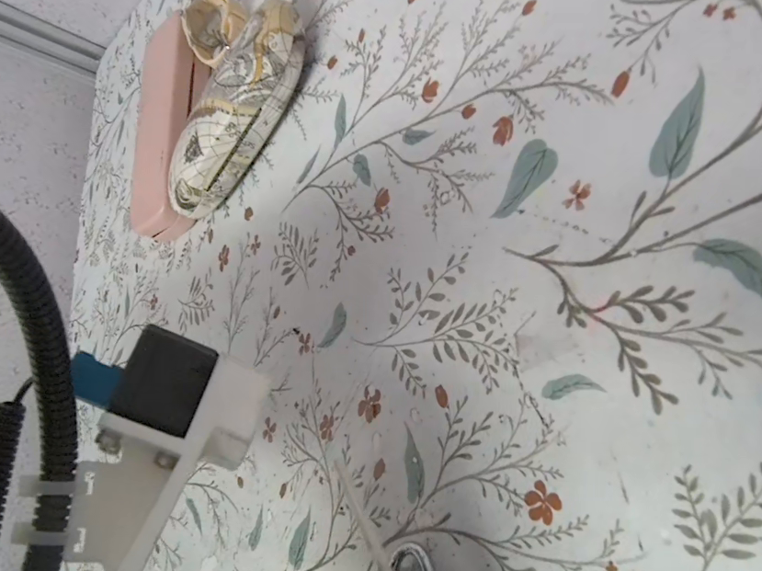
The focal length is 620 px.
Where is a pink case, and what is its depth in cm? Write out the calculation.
Pixel: (176, 76)
Opposite edges: (157, 240), (180, 24)
Size in pixels = sqrt((180 - 157)**2 + (240 - 24)**2) = 217 px
Real size ~ 15.7 cm
Depth = focal length * real size / size in pixels = 620 * 15.7 / 217 = 44.9 cm
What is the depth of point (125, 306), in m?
0.572
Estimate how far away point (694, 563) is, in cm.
17.6
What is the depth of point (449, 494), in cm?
24.8
